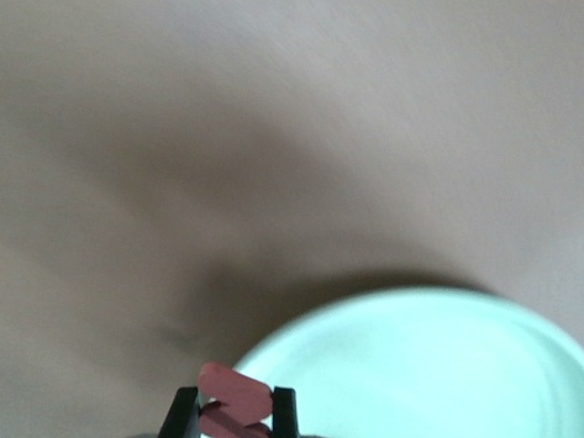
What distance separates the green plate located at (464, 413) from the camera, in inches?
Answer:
9.3
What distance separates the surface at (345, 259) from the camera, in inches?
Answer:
8.4
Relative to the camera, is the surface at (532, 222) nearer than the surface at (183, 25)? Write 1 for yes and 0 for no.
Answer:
0
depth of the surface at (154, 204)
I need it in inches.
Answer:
8.0
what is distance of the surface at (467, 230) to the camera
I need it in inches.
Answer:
8.4
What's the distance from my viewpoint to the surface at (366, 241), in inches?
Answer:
8.4
